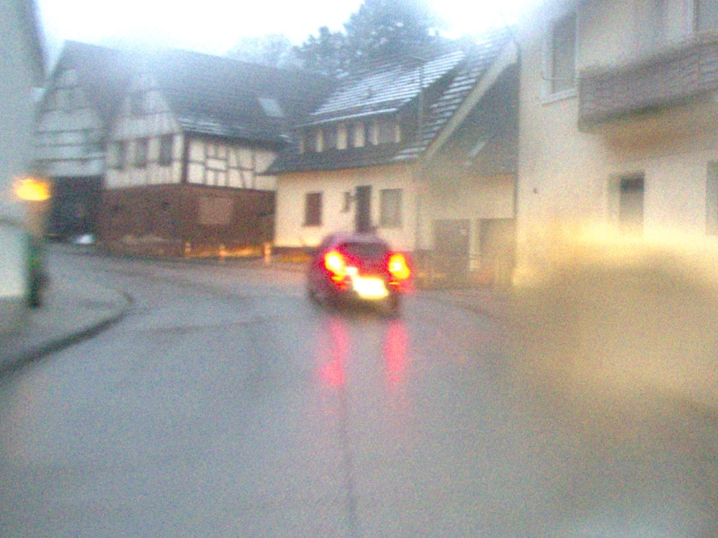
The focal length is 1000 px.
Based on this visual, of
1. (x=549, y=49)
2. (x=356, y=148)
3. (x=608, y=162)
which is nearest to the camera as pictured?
(x=608, y=162)

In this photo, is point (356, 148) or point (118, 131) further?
point (118, 131)

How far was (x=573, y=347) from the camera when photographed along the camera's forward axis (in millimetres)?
14045

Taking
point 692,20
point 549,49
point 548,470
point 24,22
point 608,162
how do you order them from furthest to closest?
point 549,49, point 608,162, point 692,20, point 24,22, point 548,470

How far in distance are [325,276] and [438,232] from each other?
15.4 m

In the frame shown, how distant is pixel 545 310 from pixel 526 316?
89.0 inches

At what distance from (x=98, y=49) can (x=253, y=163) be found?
59.7 feet

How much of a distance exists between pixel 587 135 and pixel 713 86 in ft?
15.7

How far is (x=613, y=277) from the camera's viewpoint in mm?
19106

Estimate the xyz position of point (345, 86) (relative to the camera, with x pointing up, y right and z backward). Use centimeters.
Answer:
(785, -59, -4522)

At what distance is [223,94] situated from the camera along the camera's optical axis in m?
46.1

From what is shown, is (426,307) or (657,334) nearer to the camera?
(657,334)

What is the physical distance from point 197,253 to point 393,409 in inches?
1397

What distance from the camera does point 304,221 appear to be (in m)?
42.1

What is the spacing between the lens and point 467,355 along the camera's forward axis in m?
13.1

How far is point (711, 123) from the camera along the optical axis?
1623cm

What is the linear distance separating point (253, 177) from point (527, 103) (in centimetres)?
2458

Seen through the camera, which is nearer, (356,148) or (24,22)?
(24,22)

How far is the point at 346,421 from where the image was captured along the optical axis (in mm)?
8328

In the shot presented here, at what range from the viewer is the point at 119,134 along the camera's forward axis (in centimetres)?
4727

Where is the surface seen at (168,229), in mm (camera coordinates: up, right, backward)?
(1614, -8122, -43916)

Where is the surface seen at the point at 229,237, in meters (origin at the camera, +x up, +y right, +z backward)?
(1.34, -5.64, -44.60)

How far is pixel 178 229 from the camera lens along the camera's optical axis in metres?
43.6
